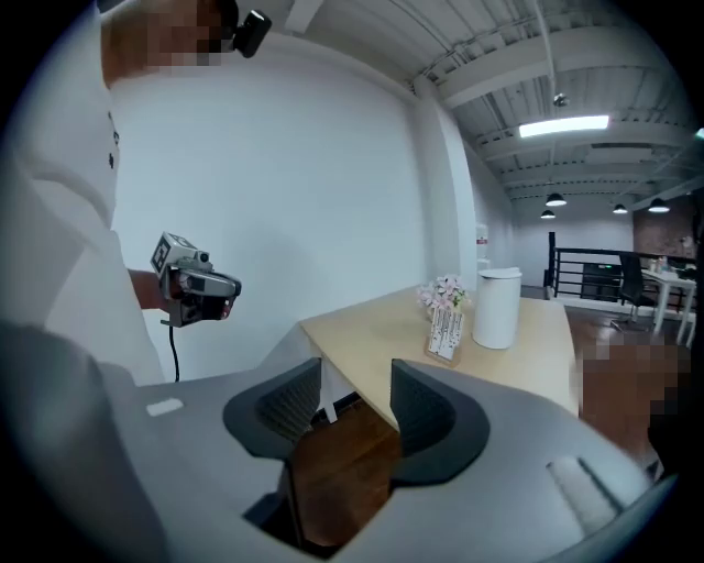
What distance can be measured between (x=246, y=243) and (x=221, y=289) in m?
0.53

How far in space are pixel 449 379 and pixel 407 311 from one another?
2.509ft

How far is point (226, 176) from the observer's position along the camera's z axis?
1.899 feet

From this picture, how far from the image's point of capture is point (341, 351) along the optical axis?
0.55 metres

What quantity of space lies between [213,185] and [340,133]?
785mm

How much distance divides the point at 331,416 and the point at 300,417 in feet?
3.86

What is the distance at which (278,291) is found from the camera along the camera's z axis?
0.76 m

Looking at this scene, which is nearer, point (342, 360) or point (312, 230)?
point (342, 360)

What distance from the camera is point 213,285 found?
23.5 cm

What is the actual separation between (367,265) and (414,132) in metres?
1.36

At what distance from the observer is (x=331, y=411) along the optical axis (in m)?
0.91

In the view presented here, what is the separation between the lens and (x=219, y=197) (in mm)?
580

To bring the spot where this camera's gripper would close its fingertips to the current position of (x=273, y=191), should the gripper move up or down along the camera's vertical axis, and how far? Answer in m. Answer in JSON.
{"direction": "up", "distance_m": 0.475}

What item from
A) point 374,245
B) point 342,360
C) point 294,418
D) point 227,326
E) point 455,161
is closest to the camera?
point 294,418

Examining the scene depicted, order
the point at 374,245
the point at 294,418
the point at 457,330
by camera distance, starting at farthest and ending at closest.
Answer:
the point at 374,245 → the point at 457,330 → the point at 294,418

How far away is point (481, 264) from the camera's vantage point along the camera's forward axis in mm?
1534

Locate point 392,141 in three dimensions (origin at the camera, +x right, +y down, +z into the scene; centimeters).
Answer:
(29.9, -107.0, 105.1)

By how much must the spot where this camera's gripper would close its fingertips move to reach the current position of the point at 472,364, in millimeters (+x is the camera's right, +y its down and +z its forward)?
(330, 178, 259)

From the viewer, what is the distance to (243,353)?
67.9cm

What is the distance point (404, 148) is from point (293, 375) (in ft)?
5.22

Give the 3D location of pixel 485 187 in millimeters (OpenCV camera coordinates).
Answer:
(2339, -1631, 2260)

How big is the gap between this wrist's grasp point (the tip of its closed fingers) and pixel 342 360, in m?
0.44

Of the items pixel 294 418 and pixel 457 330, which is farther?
pixel 457 330

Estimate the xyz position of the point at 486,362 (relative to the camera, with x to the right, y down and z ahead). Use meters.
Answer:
(0.366, 0.228, 0.357)

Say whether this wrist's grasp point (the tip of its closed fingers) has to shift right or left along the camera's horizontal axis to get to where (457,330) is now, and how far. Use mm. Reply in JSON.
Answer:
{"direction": "right", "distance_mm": 269}

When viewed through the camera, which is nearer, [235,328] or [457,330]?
[457,330]

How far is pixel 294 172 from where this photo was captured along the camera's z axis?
73.9 cm
